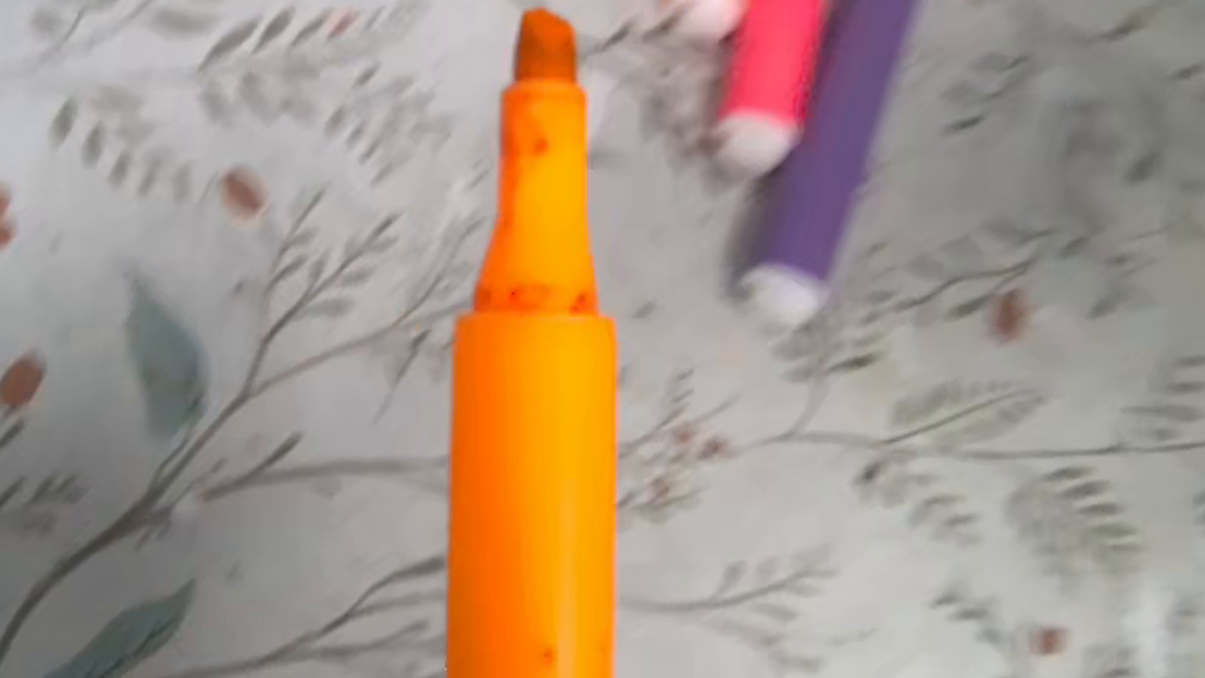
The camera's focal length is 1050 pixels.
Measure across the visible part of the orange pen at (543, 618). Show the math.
Actual size ~ 1.2 cm
Opposite edges: (449, 617), (612, 619)
Size in pixels = sqrt((612 - 449)**2 + (619 - 617)**2) = 163 px
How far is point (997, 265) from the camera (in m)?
0.22
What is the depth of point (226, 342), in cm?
18.8
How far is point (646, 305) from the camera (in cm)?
20.5
